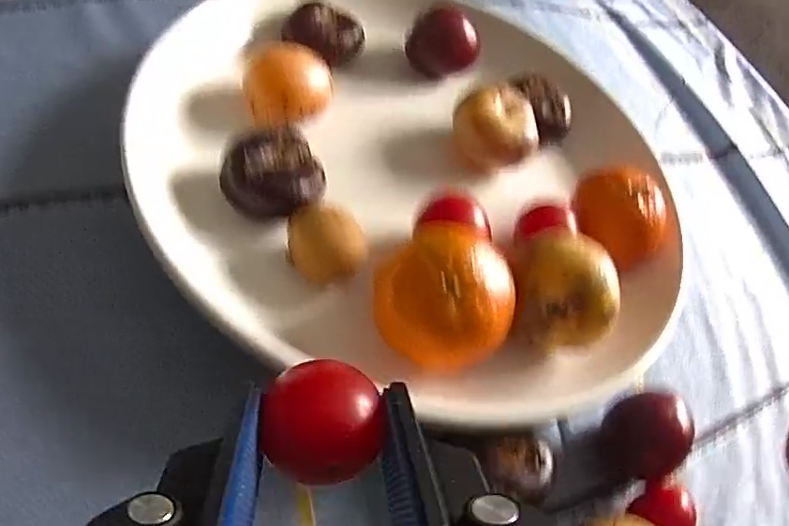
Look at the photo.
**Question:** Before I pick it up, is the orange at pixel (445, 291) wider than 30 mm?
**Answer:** Yes.

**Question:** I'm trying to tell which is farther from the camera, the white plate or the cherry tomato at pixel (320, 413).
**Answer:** white plate

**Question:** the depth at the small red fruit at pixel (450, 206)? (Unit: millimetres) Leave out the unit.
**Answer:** 212

